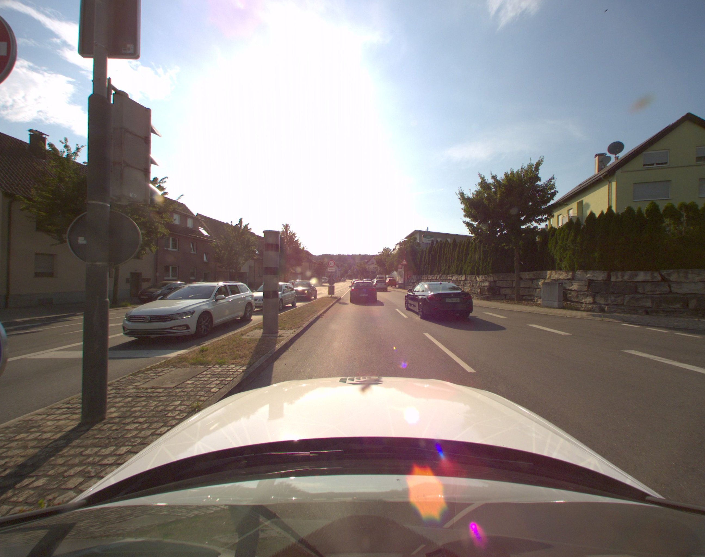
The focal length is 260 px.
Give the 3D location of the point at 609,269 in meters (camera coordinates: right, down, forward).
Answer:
(10.65, -0.30, 11.13)

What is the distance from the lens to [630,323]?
8088 millimetres

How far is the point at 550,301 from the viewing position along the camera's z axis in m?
12.3

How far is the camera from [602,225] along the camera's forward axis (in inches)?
452

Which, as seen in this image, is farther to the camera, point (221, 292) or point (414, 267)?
point (414, 267)

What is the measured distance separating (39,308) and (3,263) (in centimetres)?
276

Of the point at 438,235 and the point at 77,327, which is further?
the point at 438,235

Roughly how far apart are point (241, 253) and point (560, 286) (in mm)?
28711

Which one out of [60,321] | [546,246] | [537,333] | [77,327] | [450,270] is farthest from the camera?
[450,270]

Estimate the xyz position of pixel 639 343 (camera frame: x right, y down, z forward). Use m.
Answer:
(6.24, 1.44, 5.84)

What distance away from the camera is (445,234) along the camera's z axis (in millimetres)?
55935

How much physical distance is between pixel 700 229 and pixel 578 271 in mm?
3680

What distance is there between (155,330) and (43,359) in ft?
6.24

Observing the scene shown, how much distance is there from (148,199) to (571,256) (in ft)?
52.9

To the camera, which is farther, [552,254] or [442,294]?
[552,254]

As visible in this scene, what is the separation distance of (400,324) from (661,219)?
11.0 m

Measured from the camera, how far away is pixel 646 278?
32.7ft

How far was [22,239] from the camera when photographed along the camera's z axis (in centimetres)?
1457

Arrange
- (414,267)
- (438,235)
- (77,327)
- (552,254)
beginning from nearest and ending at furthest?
(77,327) < (552,254) < (414,267) < (438,235)

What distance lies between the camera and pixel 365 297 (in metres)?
16.4

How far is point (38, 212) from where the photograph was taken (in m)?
13.2

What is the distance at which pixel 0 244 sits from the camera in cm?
1378

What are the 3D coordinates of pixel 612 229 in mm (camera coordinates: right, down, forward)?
(10770, -1981, 11156)
